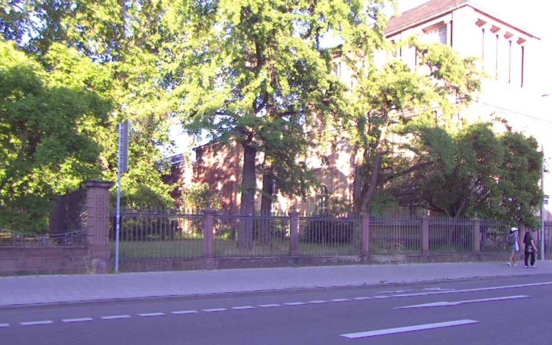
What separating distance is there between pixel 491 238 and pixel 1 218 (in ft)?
83.5

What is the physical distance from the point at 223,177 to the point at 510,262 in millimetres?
29279

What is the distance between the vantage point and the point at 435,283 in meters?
15.0

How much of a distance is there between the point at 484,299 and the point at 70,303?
356 inches

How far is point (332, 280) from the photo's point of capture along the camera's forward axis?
14.1 metres

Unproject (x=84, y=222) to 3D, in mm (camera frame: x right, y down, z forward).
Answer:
(-6494, 1615, 15444)

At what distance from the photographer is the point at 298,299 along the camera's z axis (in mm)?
10548

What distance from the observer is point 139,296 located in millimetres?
10137

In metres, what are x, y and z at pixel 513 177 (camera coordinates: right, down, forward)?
(11.55, 0.31, 25.38)

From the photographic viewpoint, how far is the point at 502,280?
16.1 meters

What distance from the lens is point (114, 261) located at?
1407cm

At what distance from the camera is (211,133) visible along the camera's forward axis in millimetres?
17198

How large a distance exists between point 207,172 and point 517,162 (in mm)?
31062

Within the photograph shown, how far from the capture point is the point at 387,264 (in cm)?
1901

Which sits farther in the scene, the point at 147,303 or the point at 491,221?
the point at 491,221

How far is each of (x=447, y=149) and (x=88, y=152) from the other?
15.1 metres

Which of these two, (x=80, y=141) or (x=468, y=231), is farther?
(x=468, y=231)

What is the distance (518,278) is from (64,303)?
14508 millimetres

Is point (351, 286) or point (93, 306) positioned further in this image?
point (351, 286)

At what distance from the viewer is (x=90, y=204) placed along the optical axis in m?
14.0

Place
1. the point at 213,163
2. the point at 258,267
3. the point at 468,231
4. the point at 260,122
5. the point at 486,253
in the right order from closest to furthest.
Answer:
the point at 258,267 < the point at 260,122 < the point at 486,253 < the point at 468,231 < the point at 213,163

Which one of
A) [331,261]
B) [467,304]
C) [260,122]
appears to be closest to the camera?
[467,304]

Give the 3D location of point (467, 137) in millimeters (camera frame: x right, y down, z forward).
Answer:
(9048, -1543, 24611)
